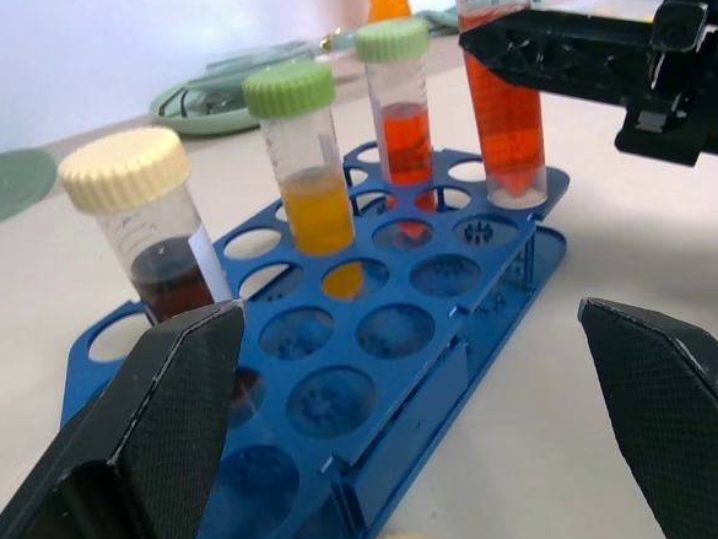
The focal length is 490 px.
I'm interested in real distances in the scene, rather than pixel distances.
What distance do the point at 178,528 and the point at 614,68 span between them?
7.06 inches

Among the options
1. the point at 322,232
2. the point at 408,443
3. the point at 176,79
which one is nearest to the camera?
the point at 408,443

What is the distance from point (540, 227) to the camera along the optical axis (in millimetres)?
265

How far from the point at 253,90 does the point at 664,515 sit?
16.6cm

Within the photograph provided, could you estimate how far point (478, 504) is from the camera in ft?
0.520

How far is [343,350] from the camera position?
16.6 centimetres

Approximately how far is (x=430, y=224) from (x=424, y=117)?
57mm

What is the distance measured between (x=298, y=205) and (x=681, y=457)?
16.0 cm

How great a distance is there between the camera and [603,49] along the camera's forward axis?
0.160 metres

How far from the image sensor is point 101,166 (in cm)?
13.0

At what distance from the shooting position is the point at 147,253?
0.142m

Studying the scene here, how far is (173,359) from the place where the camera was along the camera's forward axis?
0.233 ft

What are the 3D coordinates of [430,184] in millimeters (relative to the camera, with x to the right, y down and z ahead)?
(36, -43, 249)

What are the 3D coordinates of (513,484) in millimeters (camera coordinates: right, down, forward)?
(52, 73, 162)

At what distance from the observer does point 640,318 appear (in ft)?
0.272

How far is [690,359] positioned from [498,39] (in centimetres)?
14.8

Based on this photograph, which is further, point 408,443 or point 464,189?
point 464,189

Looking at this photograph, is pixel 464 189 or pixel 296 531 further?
pixel 464 189

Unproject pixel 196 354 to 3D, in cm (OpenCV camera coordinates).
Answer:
(-2.6, 1.4, 7.8)

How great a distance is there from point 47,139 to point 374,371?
57.8cm

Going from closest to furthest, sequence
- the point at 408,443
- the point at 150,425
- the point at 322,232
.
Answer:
the point at 150,425 → the point at 408,443 → the point at 322,232

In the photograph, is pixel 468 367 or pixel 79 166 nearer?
pixel 79 166

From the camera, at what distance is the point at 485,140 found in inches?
8.28
